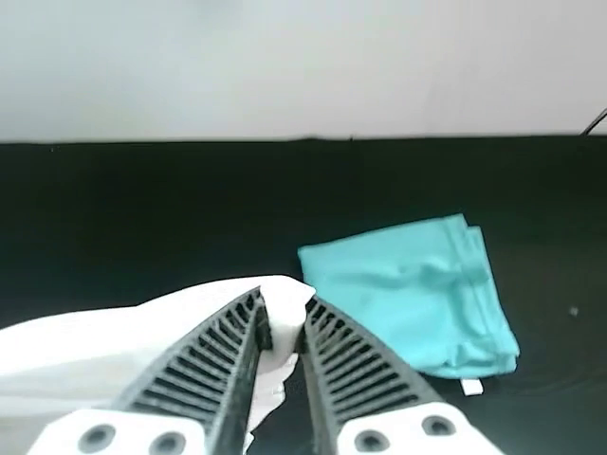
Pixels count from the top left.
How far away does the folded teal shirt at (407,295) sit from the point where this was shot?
0.394 m.
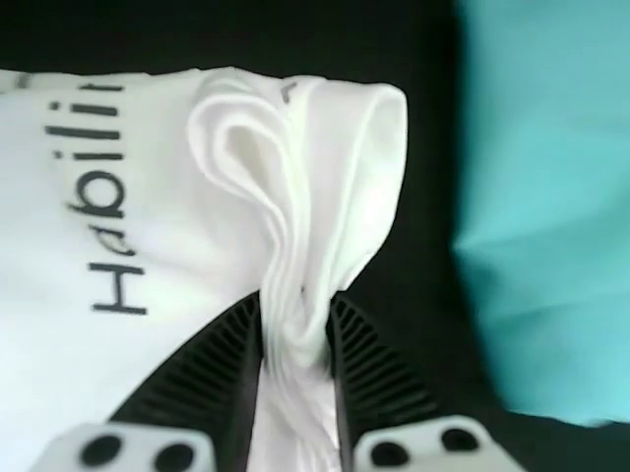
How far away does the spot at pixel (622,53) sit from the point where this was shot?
0.125 m.
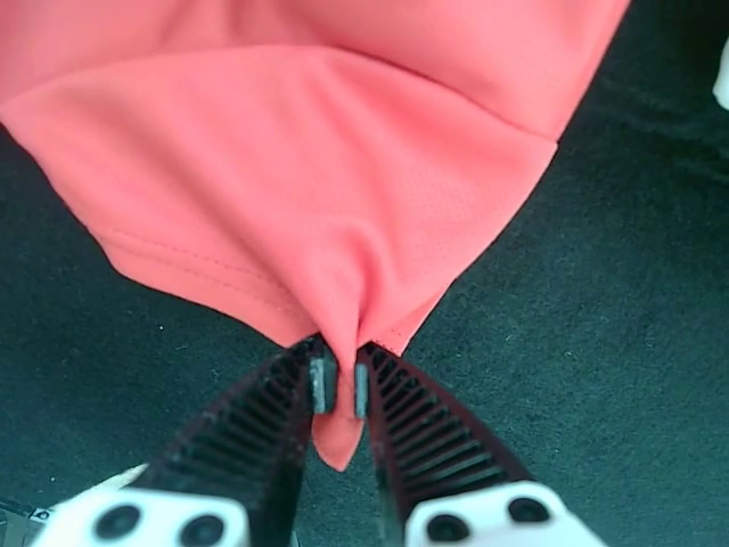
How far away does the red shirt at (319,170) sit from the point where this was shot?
0.144 m.
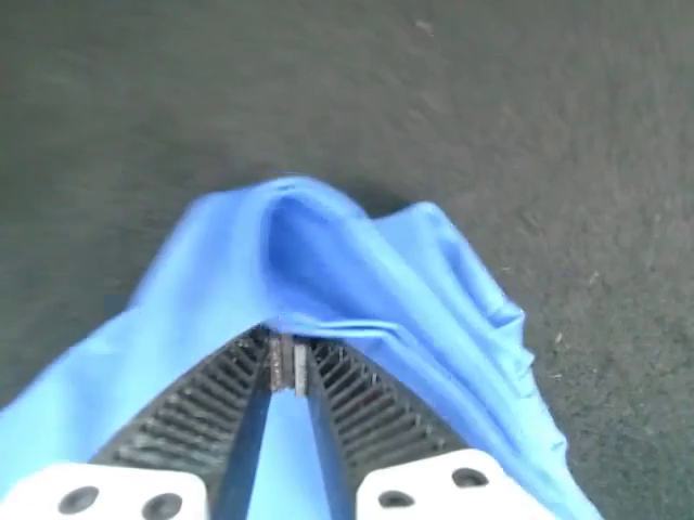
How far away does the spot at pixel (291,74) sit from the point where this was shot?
0.137 m.
